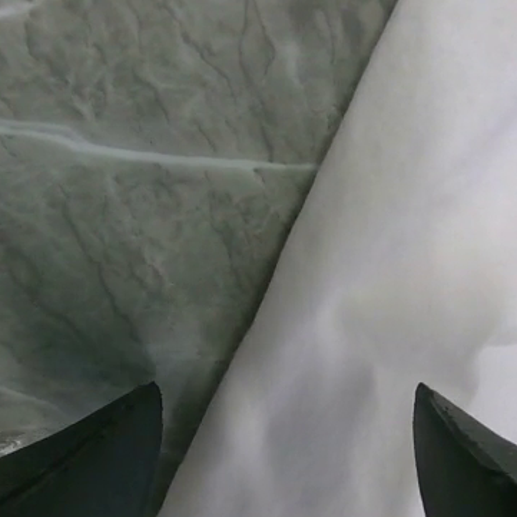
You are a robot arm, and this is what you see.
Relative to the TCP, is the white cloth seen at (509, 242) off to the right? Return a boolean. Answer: True
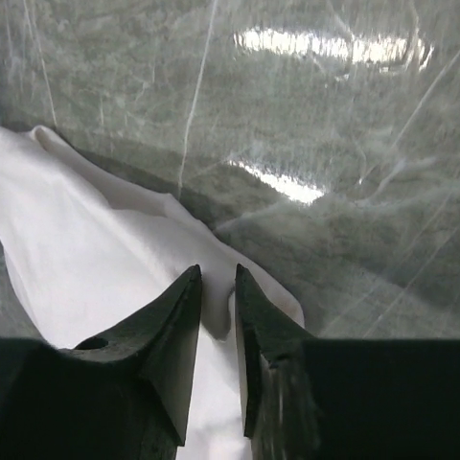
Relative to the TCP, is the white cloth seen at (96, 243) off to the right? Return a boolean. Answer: False
